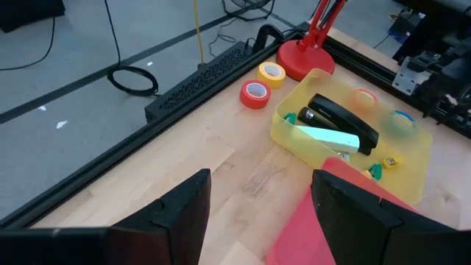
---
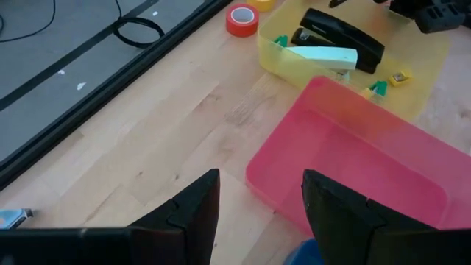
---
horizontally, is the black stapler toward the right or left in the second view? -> Right.
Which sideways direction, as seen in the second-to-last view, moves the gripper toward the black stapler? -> Right.
